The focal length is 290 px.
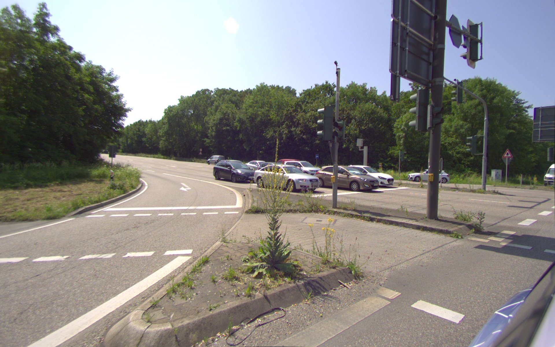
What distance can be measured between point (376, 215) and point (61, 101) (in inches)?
821

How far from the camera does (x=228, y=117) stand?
6007 centimetres

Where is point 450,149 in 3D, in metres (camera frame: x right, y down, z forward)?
(24.50, -2.77, 39.74)

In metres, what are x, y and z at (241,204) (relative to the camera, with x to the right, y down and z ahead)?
(-1.21, 1.25, 10.85)

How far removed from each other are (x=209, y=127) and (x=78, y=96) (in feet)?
137

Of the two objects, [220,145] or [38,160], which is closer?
[38,160]

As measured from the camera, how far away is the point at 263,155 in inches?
2203

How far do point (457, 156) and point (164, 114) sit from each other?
67.2 meters

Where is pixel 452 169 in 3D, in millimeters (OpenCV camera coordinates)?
(22489, -68, 36020)

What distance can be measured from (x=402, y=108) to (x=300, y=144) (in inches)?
890

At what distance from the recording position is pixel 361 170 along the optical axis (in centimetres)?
1814

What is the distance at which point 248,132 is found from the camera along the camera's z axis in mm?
53753

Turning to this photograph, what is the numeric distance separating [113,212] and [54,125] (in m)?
12.5

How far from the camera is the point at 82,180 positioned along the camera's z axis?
17010mm

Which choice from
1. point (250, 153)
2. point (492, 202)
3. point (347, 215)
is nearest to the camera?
point (347, 215)

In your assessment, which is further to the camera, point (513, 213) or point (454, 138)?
point (454, 138)

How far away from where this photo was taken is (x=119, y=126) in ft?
85.4

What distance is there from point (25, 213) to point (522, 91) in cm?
6179

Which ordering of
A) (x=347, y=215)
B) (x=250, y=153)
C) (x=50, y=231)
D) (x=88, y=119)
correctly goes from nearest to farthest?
(x=50, y=231), (x=347, y=215), (x=88, y=119), (x=250, y=153)

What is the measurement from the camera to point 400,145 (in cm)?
4036

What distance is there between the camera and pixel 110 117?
25.6 m

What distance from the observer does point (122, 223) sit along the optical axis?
25.1 feet

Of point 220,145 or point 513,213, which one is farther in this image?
point 220,145
